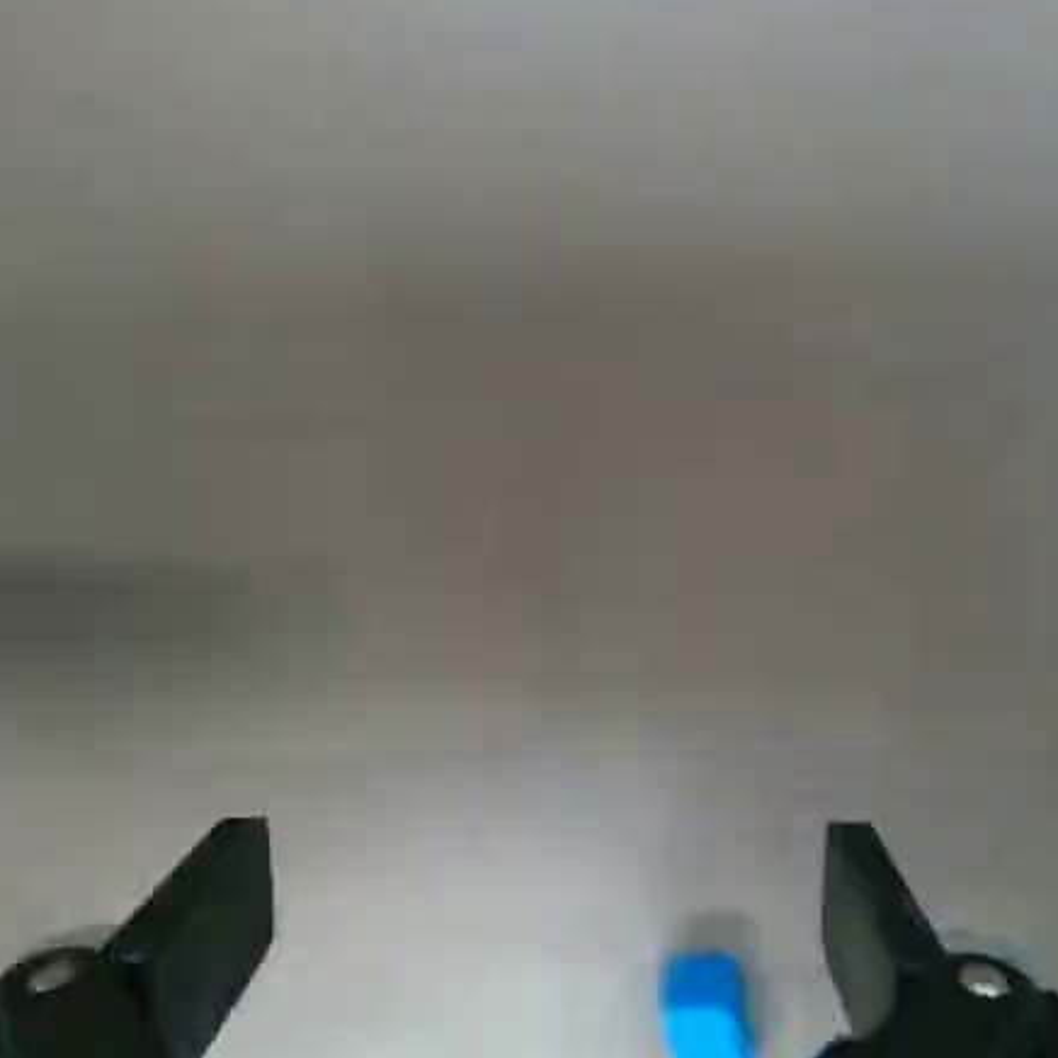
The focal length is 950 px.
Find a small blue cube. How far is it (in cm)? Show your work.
Pixel: (704, 1000)
Endpoints: (667, 1032), (748, 1021)
Size in pixels = √((748 - 667)² + (1032 - 1021)²) = 82 px
Physical size ≈ 2.4 cm
Depth = focal length × physical size / size in pixels = 950 × 2.4 / 82 = 27.8 cm
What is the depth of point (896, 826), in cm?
25.4
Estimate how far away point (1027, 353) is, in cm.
21.1
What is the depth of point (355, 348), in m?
0.23
